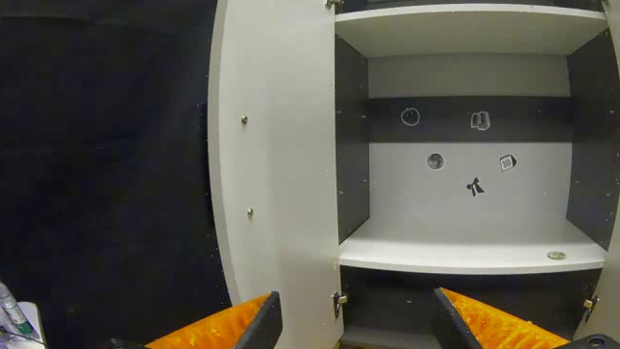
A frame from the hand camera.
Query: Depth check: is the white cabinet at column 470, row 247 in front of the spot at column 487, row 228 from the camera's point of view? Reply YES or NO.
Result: YES
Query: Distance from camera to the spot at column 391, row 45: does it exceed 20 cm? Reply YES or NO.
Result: YES
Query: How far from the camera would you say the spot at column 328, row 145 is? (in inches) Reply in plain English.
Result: Seen from the camera, the spot at column 328, row 145 lies at a depth of 17.7 in.
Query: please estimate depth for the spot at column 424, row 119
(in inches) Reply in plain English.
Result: Relative to the camera, the spot at column 424, row 119 sits at a depth of 25.5 in.
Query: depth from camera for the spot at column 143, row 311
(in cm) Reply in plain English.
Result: The spot at column 143, row 311 is at a depth of 82.6 cm.
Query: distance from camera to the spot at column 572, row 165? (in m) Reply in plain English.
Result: The spot at column 572, row 165 is at a depth of 0.499 m.
